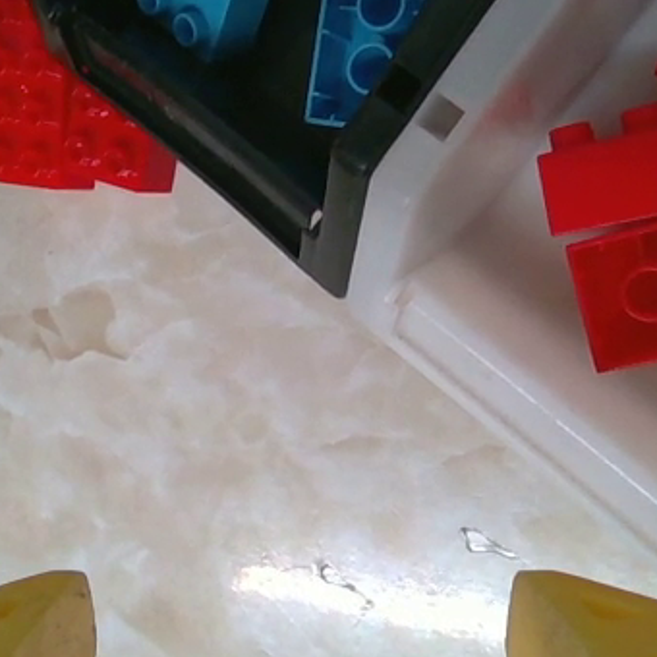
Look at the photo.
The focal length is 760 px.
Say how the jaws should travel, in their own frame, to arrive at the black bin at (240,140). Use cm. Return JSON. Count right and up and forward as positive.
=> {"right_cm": -1.4, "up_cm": 2.9, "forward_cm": 12.8}
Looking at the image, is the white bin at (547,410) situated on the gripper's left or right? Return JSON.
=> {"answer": "right"}
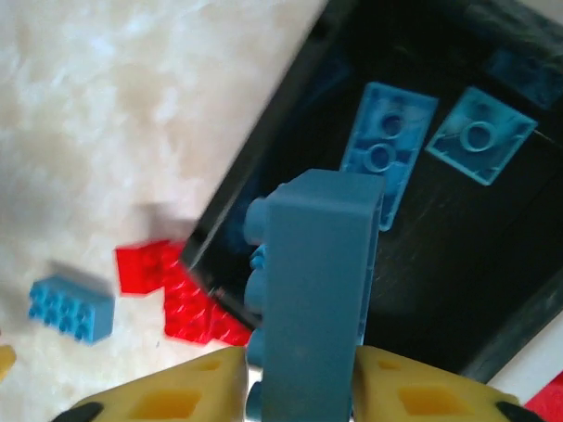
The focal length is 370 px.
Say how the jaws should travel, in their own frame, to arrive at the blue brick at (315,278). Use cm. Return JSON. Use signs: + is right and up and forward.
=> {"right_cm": 0.3, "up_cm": 3.2, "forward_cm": -0.8}
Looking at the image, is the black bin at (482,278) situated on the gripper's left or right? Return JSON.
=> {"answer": "right"}
